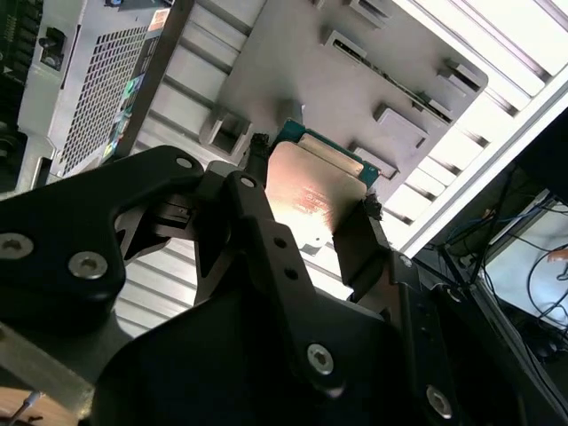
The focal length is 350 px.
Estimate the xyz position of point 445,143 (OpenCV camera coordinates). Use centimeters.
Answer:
(17.5, -7.3, 37.6)

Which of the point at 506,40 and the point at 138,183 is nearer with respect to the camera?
the point at 138,183

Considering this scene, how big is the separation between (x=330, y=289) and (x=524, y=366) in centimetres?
97.4

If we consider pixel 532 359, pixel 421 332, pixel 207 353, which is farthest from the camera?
pixel 532 359

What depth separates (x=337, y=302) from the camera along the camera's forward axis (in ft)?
0.286

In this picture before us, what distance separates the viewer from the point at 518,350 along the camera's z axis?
1.109 meters

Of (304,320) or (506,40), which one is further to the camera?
(506,40)

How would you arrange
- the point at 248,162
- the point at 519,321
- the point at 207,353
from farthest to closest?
the point at 519,321
the point at 248,162
the point at 207,353

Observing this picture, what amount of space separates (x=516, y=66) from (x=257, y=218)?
0.364 m

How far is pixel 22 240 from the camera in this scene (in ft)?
0.201

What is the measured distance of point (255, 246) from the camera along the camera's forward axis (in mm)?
83

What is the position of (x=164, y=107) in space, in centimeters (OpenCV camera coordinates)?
(-12.1, -10.6, 36.0)

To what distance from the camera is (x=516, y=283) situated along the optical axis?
1.417 meters

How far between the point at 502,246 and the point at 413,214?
3.686 ft

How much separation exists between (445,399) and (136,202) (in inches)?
3.11

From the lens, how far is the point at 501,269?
137.5 centimetres

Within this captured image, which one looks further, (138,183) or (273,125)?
(273,125)

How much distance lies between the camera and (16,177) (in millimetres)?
300

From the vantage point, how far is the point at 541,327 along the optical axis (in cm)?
163.1

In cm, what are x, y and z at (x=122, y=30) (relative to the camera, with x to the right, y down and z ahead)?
(-10.2, -11.5, 22.2)

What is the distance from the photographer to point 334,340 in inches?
2.67

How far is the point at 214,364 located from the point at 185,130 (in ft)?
1.125

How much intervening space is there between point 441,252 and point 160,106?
1254 millimetres
